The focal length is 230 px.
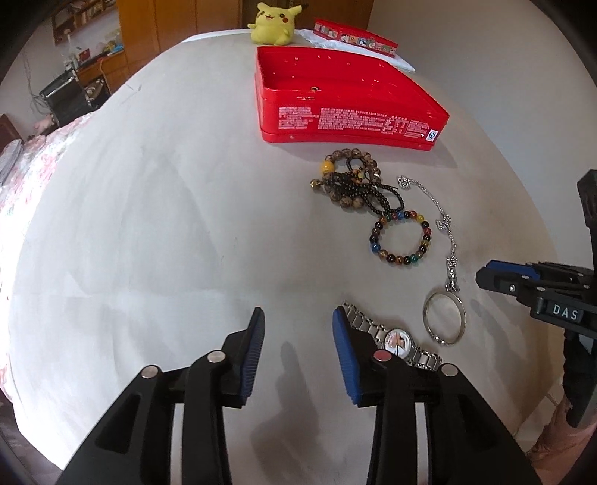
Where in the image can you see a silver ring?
(444, 318)

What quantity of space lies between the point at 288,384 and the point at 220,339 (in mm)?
56

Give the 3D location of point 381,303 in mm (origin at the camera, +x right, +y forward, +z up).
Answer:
(65, 168, -39)

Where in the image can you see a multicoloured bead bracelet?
(401, 238)

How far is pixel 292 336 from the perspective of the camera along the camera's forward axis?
0.150 m

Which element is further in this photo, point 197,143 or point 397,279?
point 197,143

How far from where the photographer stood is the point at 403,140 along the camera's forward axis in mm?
252

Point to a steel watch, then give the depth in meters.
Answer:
(392, 339), 0.151 meters

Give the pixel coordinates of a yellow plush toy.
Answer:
(275, 23)

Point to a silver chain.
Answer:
(446,227)

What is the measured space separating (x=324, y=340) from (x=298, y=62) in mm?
440

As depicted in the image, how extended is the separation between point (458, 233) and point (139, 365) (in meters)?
0.327

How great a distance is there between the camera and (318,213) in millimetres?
198

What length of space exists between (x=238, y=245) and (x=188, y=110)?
0.251 m

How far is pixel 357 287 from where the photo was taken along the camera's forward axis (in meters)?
0.171

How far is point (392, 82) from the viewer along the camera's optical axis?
31.1 centimetres

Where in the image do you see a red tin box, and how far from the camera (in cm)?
(347, 119), 22.0 cm

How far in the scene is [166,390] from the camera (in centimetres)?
6.1

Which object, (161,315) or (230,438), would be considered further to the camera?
(161,315)

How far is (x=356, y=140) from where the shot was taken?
25.0cm

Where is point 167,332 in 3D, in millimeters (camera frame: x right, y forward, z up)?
(-95, 139, -57)

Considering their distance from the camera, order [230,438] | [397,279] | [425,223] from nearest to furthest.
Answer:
[230,438], [397,279], [425,223]

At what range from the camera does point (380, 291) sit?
17.2 centimetres
